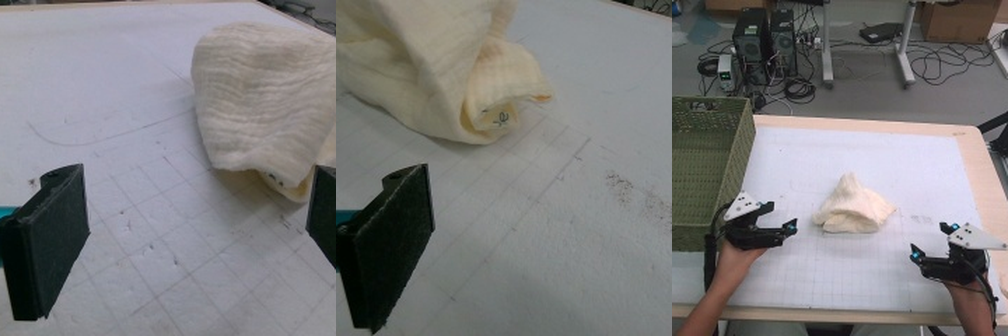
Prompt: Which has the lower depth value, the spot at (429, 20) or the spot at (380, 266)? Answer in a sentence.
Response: That's the spot at (380, 266).

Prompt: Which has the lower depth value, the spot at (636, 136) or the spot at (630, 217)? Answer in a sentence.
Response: That's the spot at (630, 217).

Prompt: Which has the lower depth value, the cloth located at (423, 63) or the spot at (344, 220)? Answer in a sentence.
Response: That's the spot at (344, 220).

